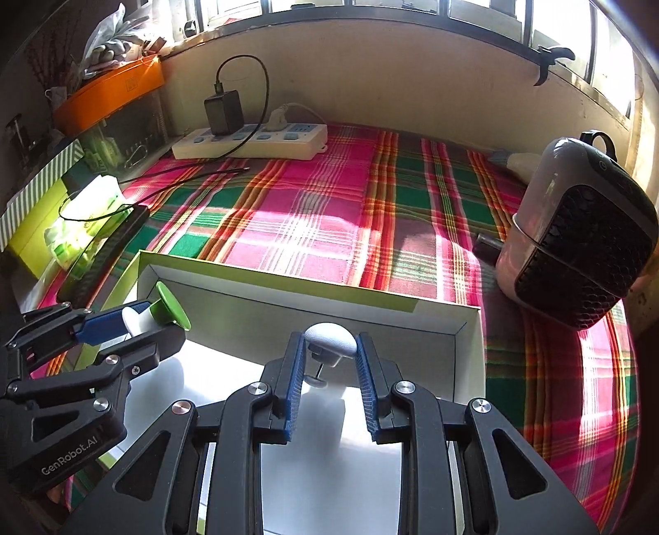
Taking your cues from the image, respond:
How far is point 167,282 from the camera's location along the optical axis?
183 millimetres

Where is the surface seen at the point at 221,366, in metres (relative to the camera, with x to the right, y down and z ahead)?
(-0.067, 0.057, 0.143)

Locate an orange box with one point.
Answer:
(111,95)

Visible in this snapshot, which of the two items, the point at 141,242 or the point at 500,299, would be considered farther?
the point at 141,242

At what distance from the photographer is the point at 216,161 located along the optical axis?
0.32 m

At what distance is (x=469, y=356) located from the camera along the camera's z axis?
0.12 meters

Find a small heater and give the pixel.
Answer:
[577, 235]

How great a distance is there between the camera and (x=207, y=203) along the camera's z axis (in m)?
0.25

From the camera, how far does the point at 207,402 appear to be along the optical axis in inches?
5.06

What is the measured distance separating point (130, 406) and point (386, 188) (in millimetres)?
305

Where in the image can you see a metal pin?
(319, 370)

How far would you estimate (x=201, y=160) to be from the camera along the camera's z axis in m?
0.33

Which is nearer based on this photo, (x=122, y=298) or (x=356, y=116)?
(x=122, y=298)

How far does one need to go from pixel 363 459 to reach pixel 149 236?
0.921ft

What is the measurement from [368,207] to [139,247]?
0.24 m

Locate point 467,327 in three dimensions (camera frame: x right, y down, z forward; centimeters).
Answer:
(8.3, 3.1, 13.2)

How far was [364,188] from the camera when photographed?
0.833 feet

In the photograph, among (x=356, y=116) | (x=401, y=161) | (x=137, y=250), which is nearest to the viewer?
(x=137, y=250)

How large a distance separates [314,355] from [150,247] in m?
0.21

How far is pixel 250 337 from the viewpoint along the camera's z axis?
0.508 ft
